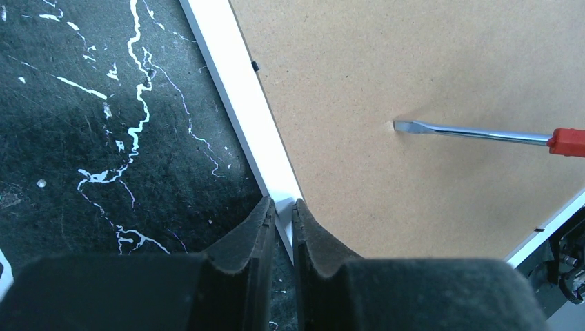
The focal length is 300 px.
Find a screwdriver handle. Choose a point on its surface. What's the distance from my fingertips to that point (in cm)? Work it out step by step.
Where the fingertips would meet: pixel (282, 204), depth ≈ 14.9 cm
Screwdriver handle: pixel (566, 144), depth ≈ 13.4 cm
Forward = object depth - fingertip depth = 13.4 - 14.9 = -1.5 cm
Right of the fingertips ≈ 13.0 cm
Down from the fingertips ≈ -2.9 cm
Straight-line distance = sqrt(forward^2 + right^2 + down^2) = sqrt((-1.5)^2 + 13.0^2 + (-2.9)^2) = 13.4 cm
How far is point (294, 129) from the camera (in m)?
0.15
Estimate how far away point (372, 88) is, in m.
0.17
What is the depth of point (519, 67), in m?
0.22
